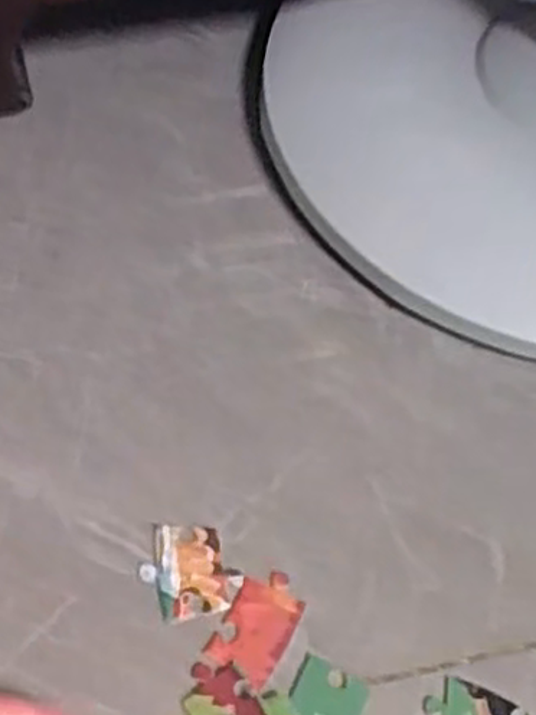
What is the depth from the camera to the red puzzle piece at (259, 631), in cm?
49.7
